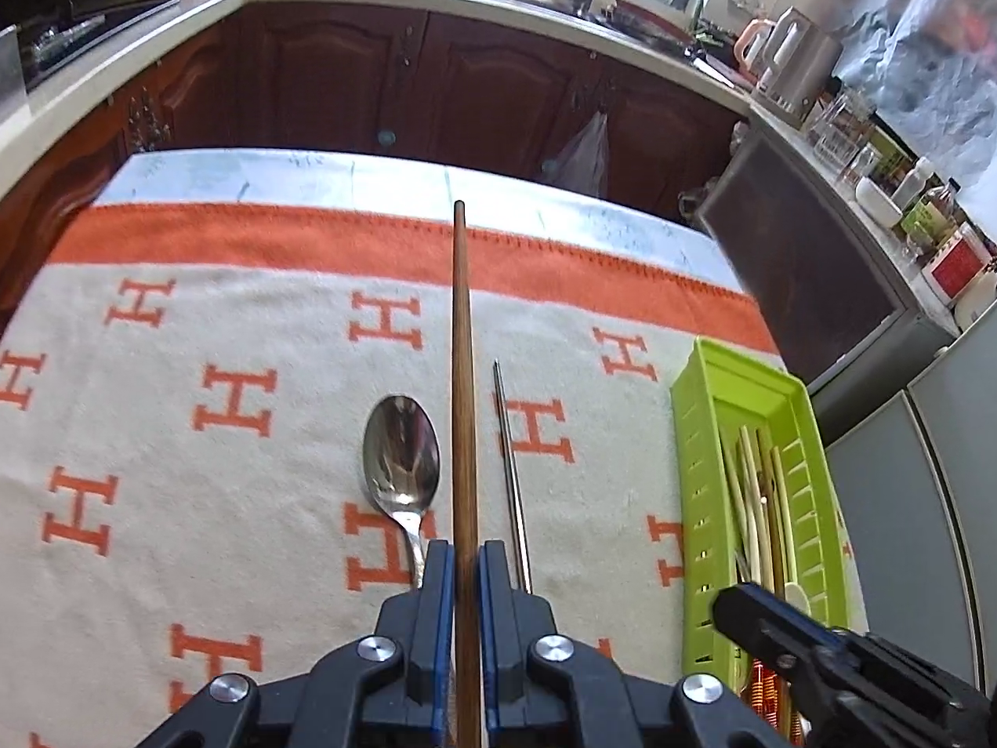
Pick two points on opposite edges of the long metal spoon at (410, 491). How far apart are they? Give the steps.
Physical size ≈ 3.5 cm
Edge pixels: (367, 491), (436, 491)
Size in pixels = 436 - 367 = 69 px
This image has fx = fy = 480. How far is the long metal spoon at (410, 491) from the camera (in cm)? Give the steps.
Depth = focal length * physical size / size in pixels = 480 * 3.5 / 69 = 24.3 cm
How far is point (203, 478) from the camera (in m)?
0.222
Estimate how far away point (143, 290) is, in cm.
27.0
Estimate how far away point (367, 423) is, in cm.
24.0
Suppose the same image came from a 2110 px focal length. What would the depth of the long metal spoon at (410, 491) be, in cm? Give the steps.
Depth = focal length * physical size / size in pixels = 2110 * 3.5 / 69 = 107.0 cm
